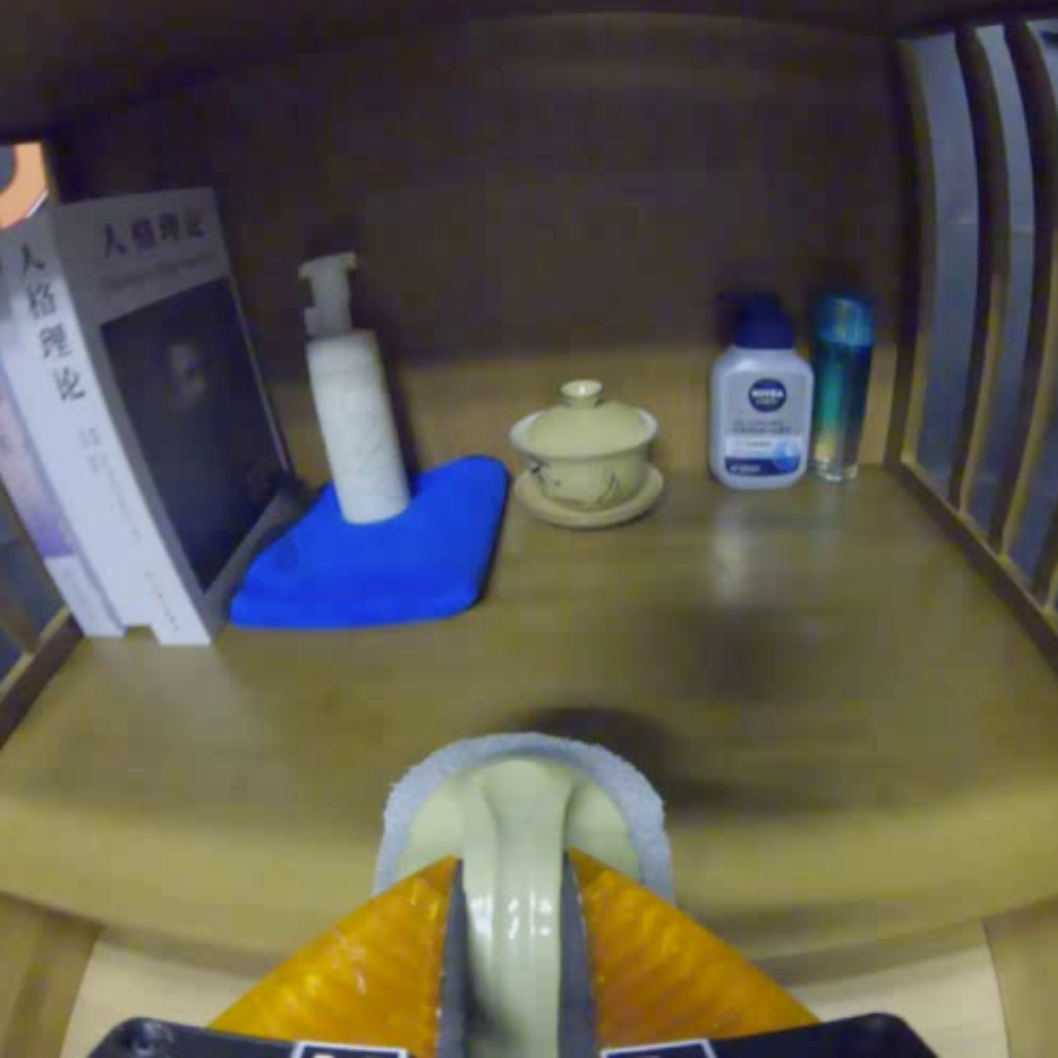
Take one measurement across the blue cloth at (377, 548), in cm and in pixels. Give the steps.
Actual size: about 13.9 cm
Edges: (249, 567), (497, 531)
Size in the image = sqrt((497 - 249)^2 + (567 - 531)^2) = 251 px
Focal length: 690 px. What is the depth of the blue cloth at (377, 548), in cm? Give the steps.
Distance from the camera = focal length * actual size / size in the image = 690 * 13.9 / 251 = 38.2 cm
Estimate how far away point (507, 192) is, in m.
0.34
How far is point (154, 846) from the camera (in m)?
0.23
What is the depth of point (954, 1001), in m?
0.20
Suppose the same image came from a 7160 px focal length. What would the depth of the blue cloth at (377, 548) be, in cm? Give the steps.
Distance from the camera = focal length * actual size / size in the image = 7160 * 13.9 / 251 = 396.5 cm
